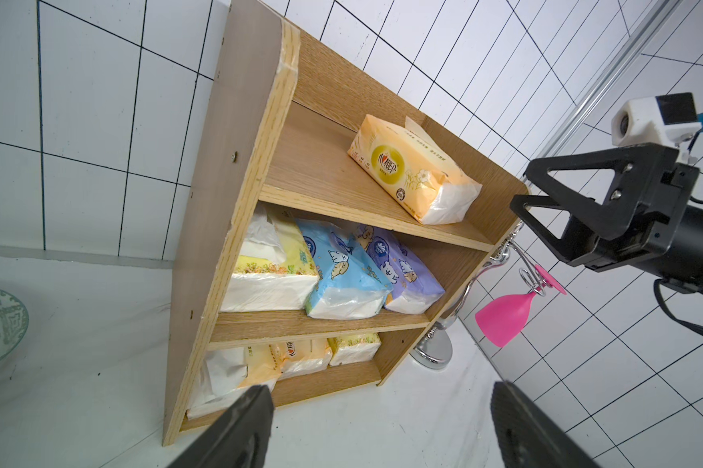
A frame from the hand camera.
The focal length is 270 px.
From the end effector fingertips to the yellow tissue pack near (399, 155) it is 21.9 centimetres.
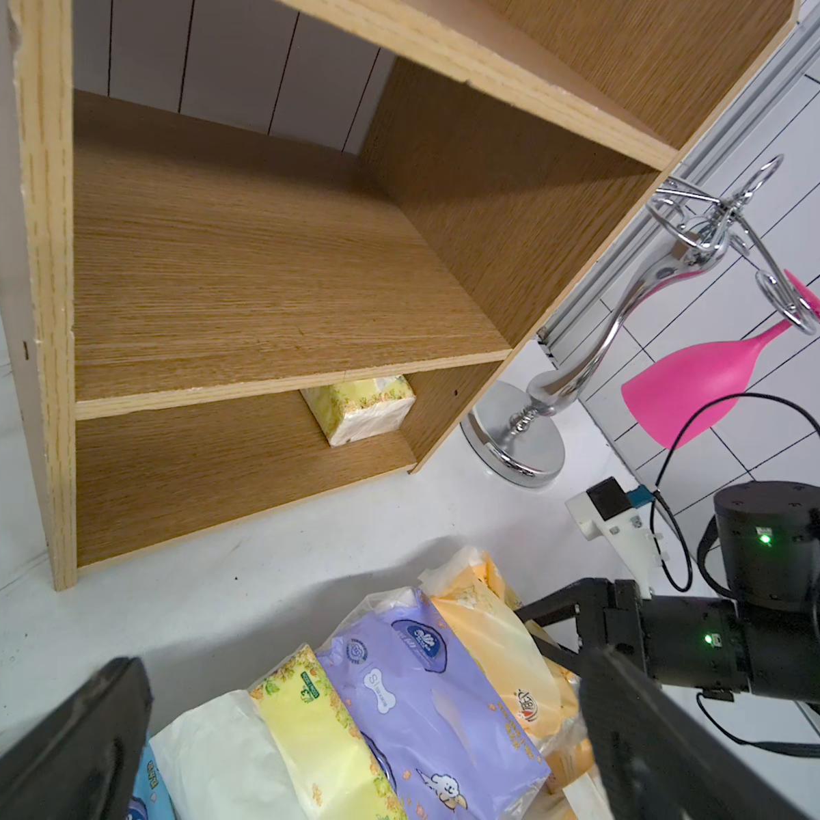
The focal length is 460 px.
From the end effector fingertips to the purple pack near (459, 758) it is 23.5 centimetres.
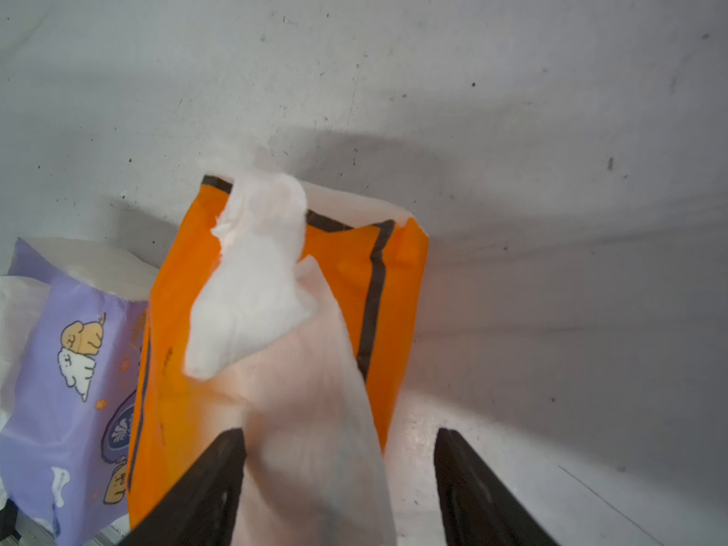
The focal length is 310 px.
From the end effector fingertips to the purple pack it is 15.0 centimetres.
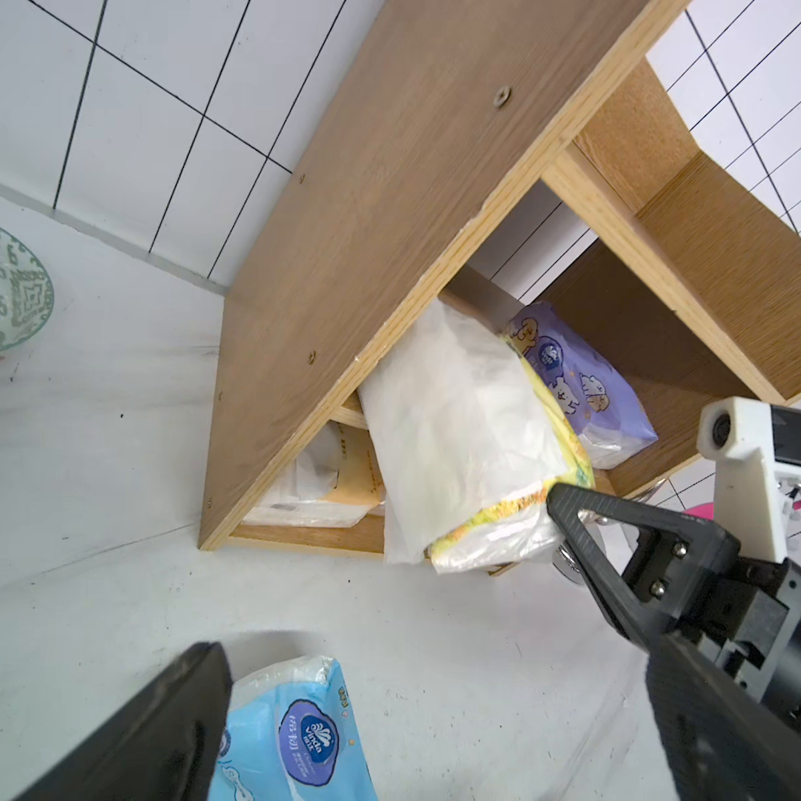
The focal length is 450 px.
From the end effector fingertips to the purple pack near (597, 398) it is 31.2 centimetres.
